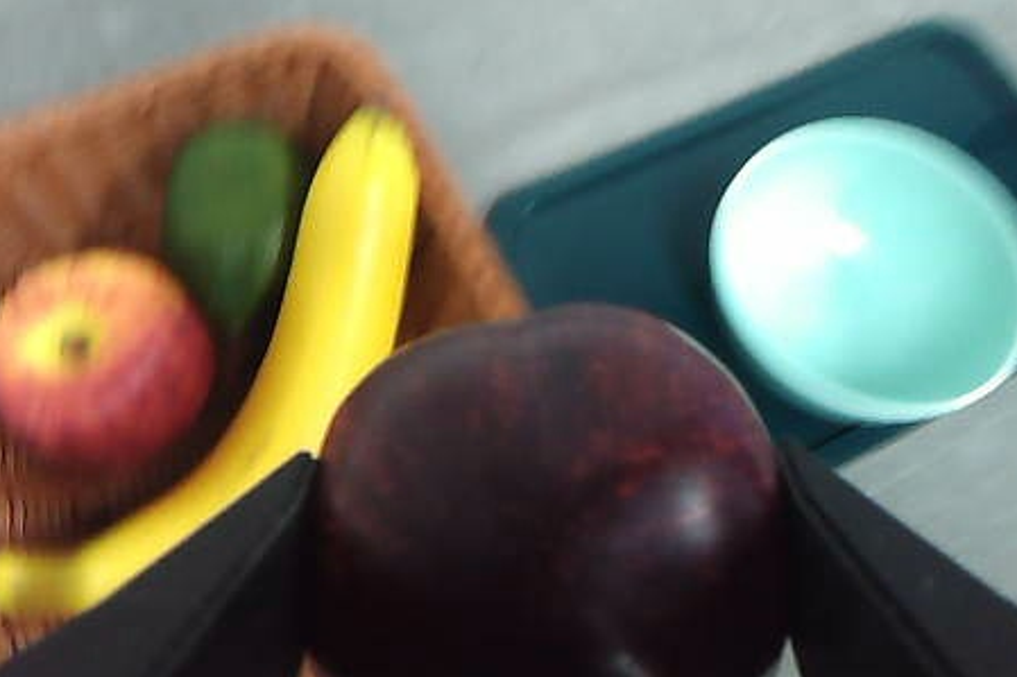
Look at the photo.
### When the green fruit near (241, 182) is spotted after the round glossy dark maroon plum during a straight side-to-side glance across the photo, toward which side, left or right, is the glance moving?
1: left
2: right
1

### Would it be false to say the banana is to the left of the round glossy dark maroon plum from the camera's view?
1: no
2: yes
1

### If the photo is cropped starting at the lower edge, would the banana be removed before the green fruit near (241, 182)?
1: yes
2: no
1

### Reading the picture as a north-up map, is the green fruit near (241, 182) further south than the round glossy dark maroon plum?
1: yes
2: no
2

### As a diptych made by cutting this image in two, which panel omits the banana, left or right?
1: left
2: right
2

